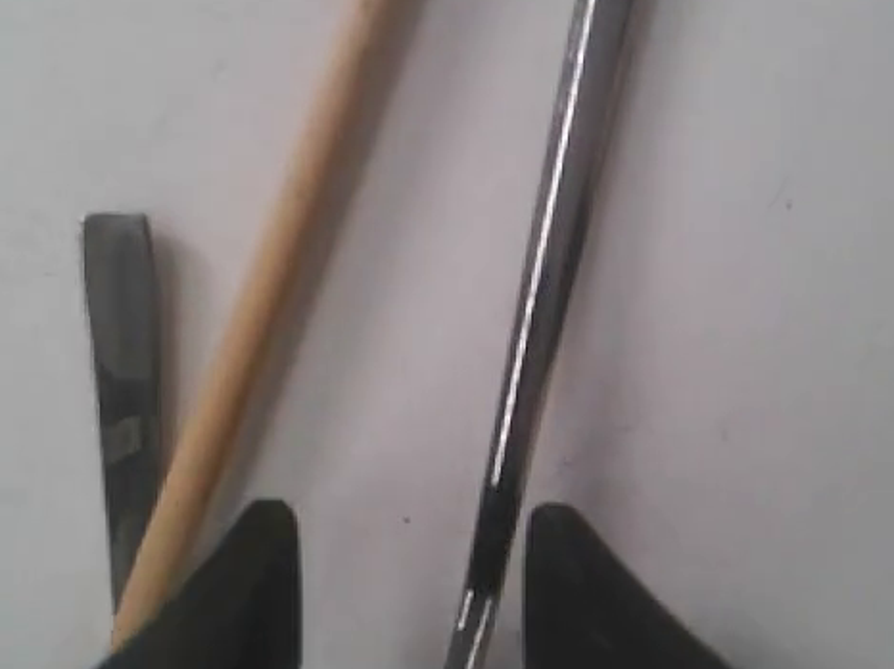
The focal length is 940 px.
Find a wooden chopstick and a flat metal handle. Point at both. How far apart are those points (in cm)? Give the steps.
Wooden chopstick: pixel (277, 261), depth: about 13.9 cm
Flat metal handle: pixel (119, 376), depth: about 14.1 cm
Gap across the image: about 2.9 cm
Depth gap = 14.1 - 13.9 = 0.2 cm
Total distance = sqrt(gap across the image^2 + depth gap^2) = sqrt(2.9^2 + 0.2^2) = 2.9 cm
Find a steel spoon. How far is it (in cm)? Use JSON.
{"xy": [540, 319], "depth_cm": 13.8}
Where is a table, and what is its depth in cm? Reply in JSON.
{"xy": [797, 338], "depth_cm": 13.6}
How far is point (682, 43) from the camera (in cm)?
13.5
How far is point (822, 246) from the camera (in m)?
0.135
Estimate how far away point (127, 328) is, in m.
0.140
